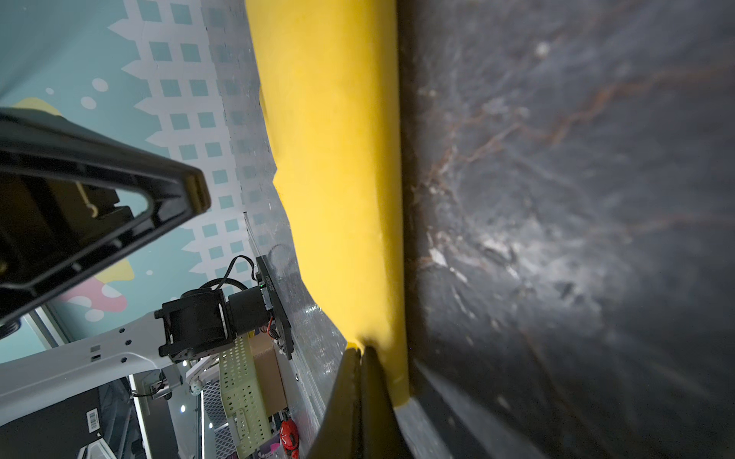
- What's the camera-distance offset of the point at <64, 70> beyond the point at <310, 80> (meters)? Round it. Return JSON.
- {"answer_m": 0.37}
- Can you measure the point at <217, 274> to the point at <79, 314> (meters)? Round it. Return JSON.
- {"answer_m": 0.27}
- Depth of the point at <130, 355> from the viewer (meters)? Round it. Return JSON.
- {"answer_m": 0.32}
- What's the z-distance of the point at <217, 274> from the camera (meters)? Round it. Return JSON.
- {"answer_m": 0.69}
